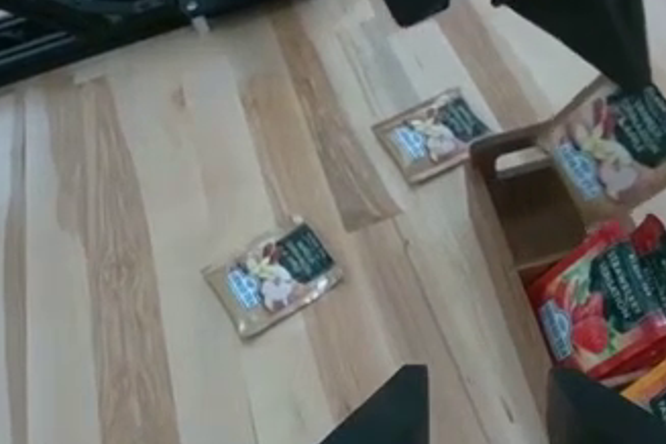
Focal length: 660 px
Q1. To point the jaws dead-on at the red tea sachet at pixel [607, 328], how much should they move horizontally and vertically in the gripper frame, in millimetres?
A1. 78 to the right, then 83 down

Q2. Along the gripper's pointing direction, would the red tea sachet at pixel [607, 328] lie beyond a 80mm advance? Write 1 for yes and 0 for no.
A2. 1

